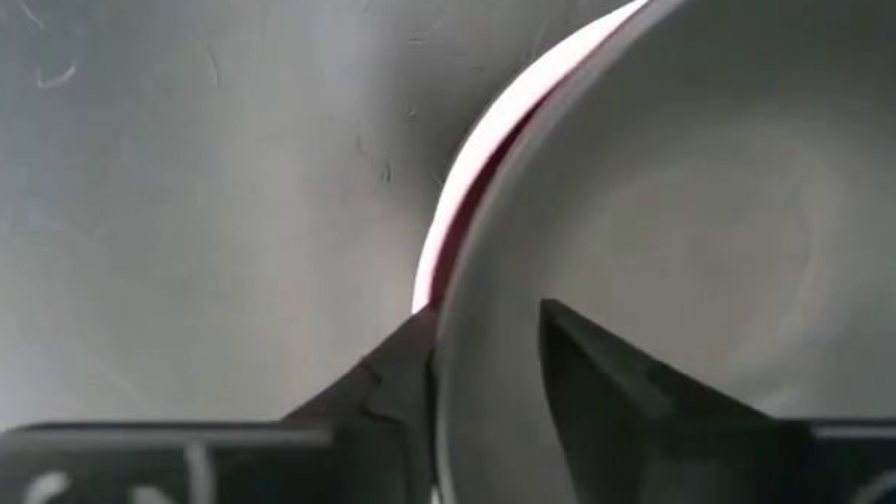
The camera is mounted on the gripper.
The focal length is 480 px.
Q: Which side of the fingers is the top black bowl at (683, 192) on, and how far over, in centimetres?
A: 5.8 to the right
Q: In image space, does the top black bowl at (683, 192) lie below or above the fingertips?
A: above
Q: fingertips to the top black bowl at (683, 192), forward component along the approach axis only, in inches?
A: 1.6
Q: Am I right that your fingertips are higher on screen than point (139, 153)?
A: no
